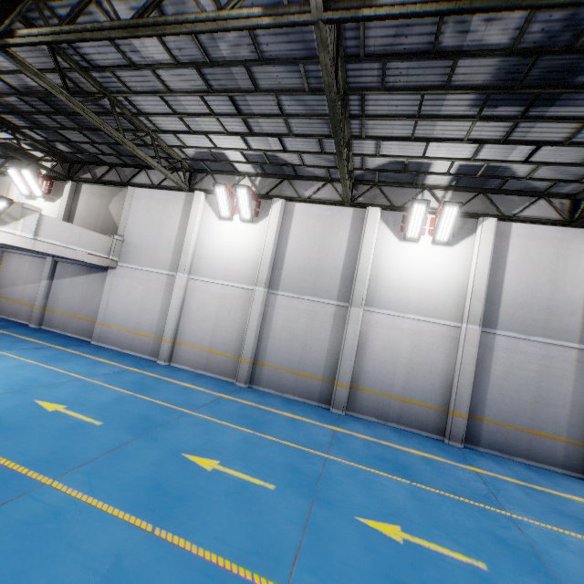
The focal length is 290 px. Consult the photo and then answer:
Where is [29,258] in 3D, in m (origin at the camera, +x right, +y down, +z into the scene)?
(-14.54, -1.85, 16.19)

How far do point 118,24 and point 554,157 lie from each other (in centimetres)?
1131

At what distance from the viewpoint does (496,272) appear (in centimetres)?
1032

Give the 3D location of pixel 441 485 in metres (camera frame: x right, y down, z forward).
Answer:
(3.57, 4.64, 6.98)

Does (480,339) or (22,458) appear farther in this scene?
(480,339)

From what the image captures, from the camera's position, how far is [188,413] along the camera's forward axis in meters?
8.28

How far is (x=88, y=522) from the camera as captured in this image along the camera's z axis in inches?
159

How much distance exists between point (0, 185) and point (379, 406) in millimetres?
24097

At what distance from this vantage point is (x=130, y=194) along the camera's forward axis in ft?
48.1

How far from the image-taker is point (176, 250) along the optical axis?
13.7m

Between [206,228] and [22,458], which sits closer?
[22,458]

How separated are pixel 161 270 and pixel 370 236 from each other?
9612 mm

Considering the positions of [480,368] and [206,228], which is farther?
[206,228]

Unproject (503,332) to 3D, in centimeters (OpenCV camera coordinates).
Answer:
(729, 140, 1007)

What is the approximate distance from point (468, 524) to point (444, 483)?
4.92 ft

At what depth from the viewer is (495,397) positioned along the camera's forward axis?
32.5 ft

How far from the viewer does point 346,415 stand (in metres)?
10.8

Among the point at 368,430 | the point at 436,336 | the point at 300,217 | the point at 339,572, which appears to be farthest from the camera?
the point at 300,217

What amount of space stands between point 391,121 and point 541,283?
7456mm

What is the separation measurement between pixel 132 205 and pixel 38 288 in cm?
716

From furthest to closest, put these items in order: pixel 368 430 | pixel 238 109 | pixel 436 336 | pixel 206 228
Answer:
pixel 206 228
pixel 436 336
pixel 368 430
pixel 238 109

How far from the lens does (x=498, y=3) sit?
3.94 meters

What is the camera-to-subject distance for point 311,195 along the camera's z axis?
40.5 feet
